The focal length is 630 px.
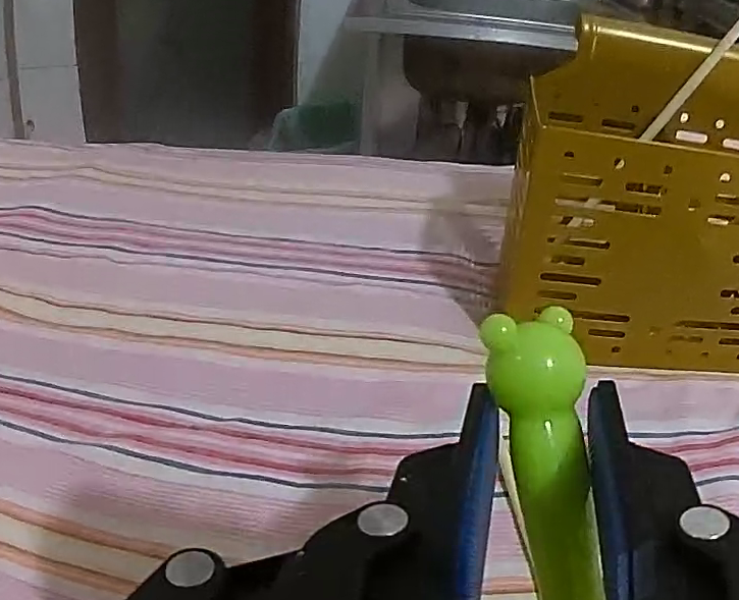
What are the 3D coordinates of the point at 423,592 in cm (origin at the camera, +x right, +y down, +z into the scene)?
(0.5, 3.6, 7.1)

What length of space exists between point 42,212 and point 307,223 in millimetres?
201

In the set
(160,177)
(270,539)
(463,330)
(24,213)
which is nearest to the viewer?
(270,539)

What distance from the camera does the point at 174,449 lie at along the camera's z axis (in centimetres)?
26.9

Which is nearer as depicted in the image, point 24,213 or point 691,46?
point 691,46

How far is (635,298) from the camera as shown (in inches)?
11.48

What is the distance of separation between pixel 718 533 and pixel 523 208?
0.734ft

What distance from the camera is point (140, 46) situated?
1574mm

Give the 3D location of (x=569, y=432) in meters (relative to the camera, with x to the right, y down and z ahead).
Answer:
(0.034, 0.024, 0.104)

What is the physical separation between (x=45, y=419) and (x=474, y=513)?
0.26 meters

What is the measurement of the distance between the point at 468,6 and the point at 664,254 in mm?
922

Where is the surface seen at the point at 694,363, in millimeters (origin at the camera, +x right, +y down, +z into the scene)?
(175, 37, 310)

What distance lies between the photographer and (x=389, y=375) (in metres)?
0.31

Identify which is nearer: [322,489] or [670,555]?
[670,555]

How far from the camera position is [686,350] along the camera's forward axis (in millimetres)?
306

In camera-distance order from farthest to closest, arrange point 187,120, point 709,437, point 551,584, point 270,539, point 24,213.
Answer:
point 187,120 → point 24,213 → point 709,437 → point 270,539 → point 551,584

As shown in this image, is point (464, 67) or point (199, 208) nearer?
point (199, 208)

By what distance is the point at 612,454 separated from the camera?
0.294 feet

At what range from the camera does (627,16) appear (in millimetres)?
1152

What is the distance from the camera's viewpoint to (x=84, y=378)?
0.978ft

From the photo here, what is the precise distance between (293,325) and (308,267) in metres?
0.05

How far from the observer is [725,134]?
0.30 metres

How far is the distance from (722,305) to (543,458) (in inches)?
9.31
